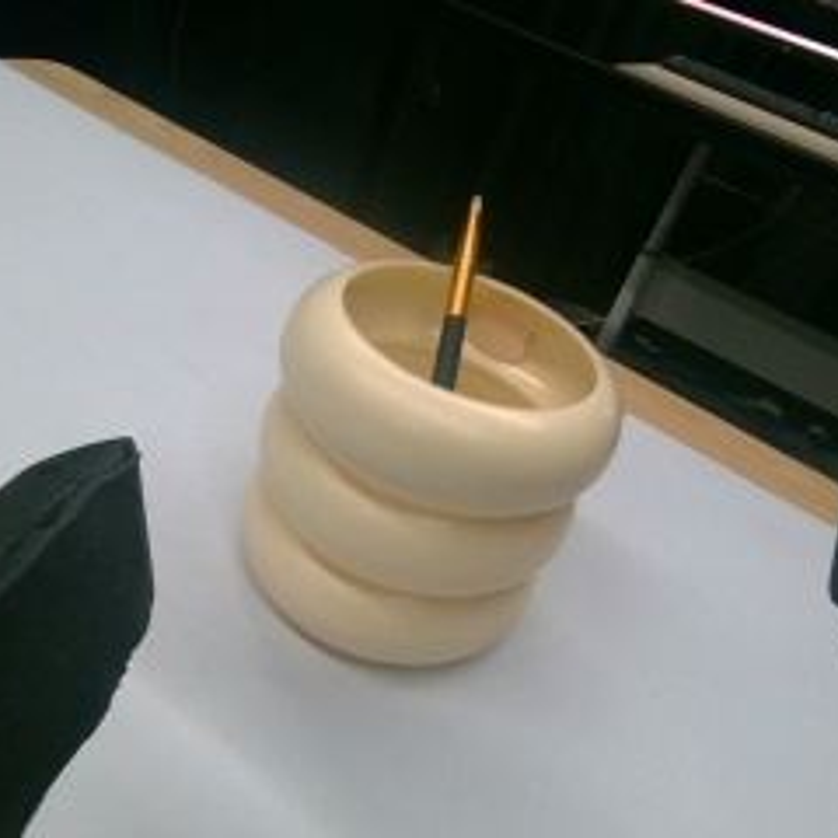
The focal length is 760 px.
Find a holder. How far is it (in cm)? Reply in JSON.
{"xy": [431, 480], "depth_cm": 19.3}
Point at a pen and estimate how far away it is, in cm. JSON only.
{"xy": [455, 298], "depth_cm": 24.3}
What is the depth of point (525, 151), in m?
2.06
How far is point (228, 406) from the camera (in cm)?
32.2
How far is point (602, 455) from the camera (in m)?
0.21
